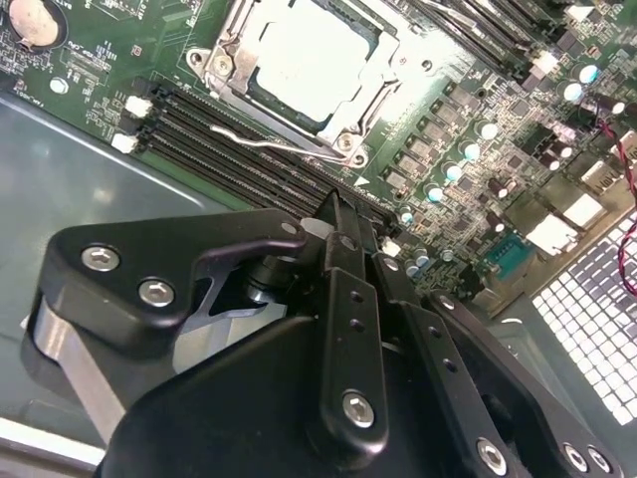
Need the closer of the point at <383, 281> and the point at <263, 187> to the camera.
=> The point at <383, 281>
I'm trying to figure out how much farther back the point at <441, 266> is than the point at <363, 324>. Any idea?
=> ~16.5 cm
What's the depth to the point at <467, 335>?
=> ~10.9 cm
